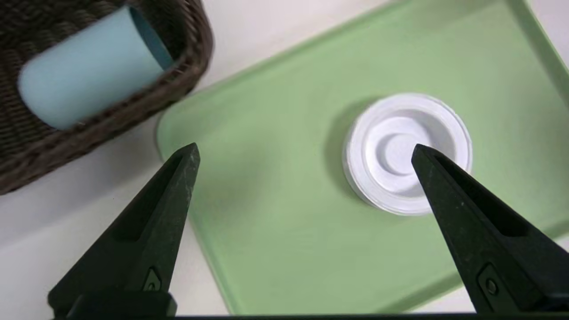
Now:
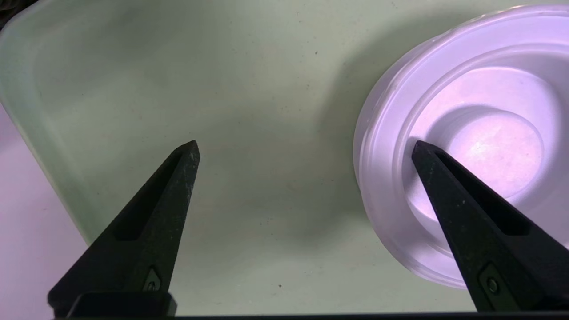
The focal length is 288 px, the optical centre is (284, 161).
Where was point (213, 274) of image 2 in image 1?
[267, 243]
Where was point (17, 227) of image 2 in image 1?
hidden
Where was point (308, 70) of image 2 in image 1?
[316, 124]
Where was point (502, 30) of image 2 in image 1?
[391, 102]
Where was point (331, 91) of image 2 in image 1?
[328, 133]
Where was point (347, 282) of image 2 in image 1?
[347, 238]
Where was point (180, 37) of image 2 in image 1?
[254, 111]
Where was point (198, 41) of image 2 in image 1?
[263, 113]
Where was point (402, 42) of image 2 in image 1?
[356, 111]
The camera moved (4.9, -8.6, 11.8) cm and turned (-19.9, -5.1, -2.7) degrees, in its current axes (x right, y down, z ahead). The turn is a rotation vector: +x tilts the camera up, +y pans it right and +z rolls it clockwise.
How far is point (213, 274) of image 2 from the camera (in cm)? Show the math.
Match in image 1: (267, 243)
Lens distortion: small
Without the rotation = (267, 243) rotated by (19.9, 5.1, 2.7) degrees = (292, 140)
Parallax in y = 140 - 274 = -134 px
Pixels from centre = 140 - 161 = -21 px
Depth = (focal length * move down - pixels from centre * move ahead) / parallax = (288 * (-8.6) - (-21) * 11.8) / (-134) = (-2476.8 - (-247.8)) / (-134) = -2229 / (-134) = 16.6 cm
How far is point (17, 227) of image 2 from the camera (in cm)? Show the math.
Match in image 1: hidden, so can't triangulate
Depth by eye ~ 17.9 cm
